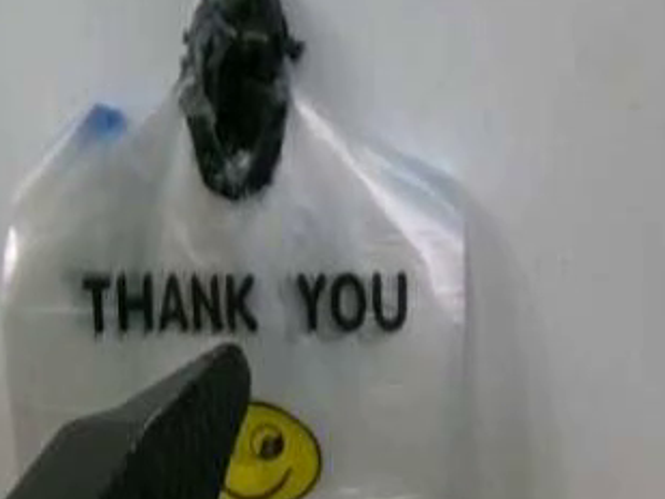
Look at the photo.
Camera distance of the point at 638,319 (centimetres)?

48.6

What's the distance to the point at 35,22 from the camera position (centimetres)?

57.4

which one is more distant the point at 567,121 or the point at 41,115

point at 41,115

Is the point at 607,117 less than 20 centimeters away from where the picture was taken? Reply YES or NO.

NO.

